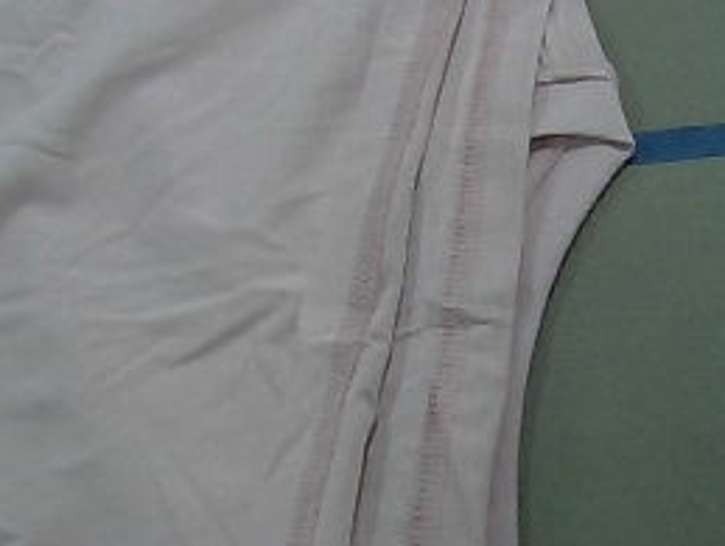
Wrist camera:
Can you tell how far the point at (x=96, y=253) is from the camera? Use m. Answer: 0.376 m
From where the camera is, is the point at (x=46, y=29) the more distant one compared to the point at (x=496, y=348)? Answer: Yes
Which one is closer up, the point at (x=65, y=79) or the point at (x=300, y=539)? Answer: The point at (x=300, y=539)
How far back from the lens is the point at (x=670, y=480)? Use m. Answer: 0.286 m
